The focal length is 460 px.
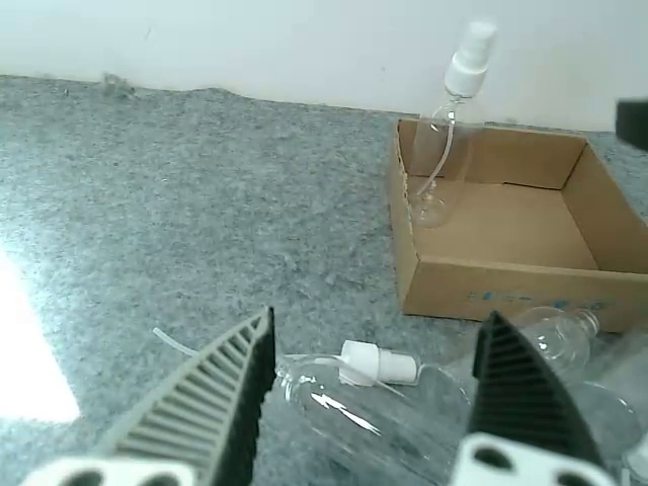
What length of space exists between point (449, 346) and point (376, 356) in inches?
1.99

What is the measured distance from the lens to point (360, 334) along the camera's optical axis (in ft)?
0.872

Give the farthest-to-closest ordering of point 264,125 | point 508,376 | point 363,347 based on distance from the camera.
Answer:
point 264,125
point 363,347
point 508,376

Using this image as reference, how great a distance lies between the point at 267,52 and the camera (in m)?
0.455

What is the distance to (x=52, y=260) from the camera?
286 millimetres

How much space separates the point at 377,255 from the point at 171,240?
13.6cm

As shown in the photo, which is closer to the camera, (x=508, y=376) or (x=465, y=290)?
(x=508, y=376)

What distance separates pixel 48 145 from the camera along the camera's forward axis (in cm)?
35.6

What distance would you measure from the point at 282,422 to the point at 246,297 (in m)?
0.079

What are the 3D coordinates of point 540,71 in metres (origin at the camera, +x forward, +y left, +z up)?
(0.457, -0.216, 0.175)

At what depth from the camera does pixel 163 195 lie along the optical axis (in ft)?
1.075

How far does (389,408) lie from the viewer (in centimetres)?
23.9

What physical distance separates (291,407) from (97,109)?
30.5 centimetres

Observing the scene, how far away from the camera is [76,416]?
0.745ft

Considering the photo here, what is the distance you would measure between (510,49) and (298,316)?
13.90 inches

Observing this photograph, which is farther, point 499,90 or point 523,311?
point 499,90

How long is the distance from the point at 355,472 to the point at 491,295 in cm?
12.0

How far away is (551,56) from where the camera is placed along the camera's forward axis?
17.60 inches

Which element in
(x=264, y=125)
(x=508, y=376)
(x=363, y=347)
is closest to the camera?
(x=508, y=376)

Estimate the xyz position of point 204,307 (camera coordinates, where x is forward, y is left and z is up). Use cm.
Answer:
(27.1, 7.0, -3.6)

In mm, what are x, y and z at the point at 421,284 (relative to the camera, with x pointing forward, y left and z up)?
(255, -55, -21)

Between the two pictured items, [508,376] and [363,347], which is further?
[363,347]

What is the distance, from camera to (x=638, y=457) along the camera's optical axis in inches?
9.23
